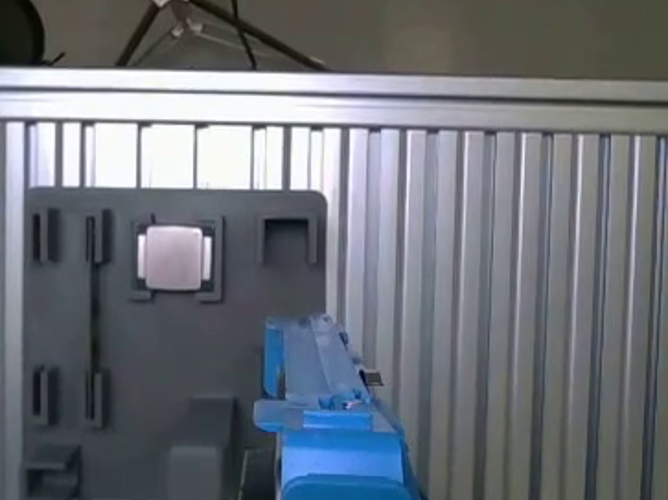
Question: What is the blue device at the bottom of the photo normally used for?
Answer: It looks like a gripper, which is normally used for grasping and moving objects.

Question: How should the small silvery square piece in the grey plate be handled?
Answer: Hold it gently by its edges and lift it straight up so it doesn't get scratched or jammed.

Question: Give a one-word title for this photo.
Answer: Workstation

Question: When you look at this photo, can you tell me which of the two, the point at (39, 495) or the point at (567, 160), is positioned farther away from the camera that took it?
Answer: point at (567, 160)

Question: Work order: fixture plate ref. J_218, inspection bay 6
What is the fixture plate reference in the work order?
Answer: The fixture plate reference is J_218.

